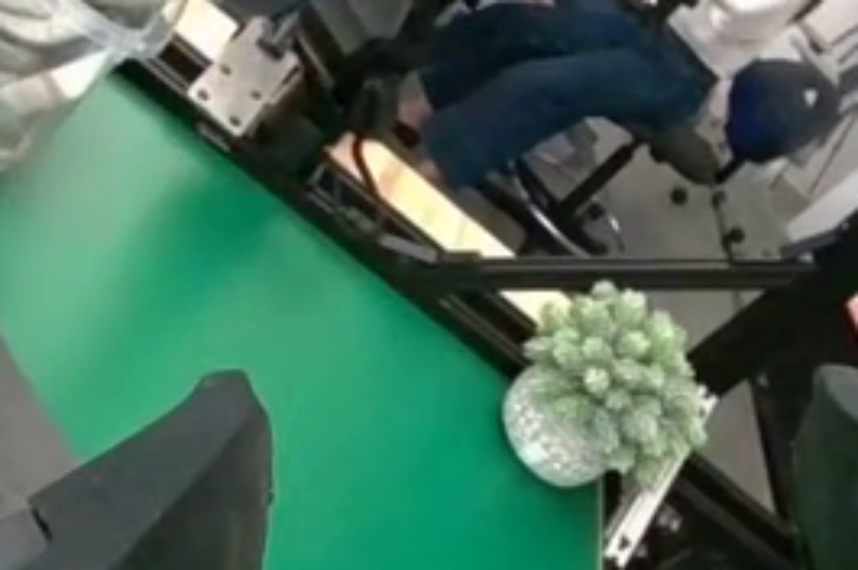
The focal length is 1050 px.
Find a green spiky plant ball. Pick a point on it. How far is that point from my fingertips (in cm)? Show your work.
Where the fingertips would meet: pixel (531, 426), depth ≈ 11.0 cm
Green spiky plant ball: pixel (613, 383), depth ≈ 84.0 cm
Ahead = object depth − fingertip depth = 84.0 − 11.0 = 73.0 cm
Right of the fingertips ≈ 13.3 cm
Down from the fingertips ≈ 9.3 cm
Total distance = √(ahead² + right² + down²) = √(73.0² + 13.3² + 9.3²) = 74.8 cm
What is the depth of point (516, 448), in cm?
84.7
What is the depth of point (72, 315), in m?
0.61
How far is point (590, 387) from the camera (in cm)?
82.4
